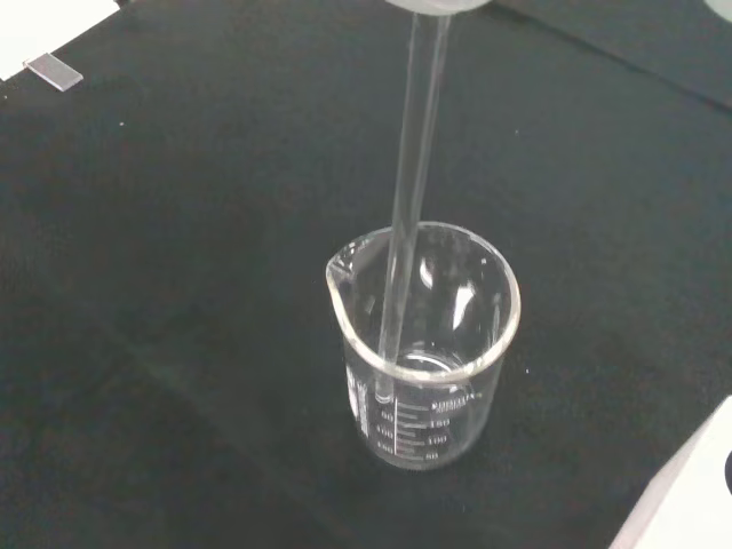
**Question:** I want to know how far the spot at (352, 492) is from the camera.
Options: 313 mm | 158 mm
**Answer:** 313 mm

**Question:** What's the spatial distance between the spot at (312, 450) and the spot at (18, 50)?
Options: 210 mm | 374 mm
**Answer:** 374 mm

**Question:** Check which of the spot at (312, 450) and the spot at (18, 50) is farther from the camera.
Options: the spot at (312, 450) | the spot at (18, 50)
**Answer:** the spot at (18, 50)

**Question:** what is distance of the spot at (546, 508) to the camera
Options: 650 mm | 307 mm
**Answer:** 307 mm

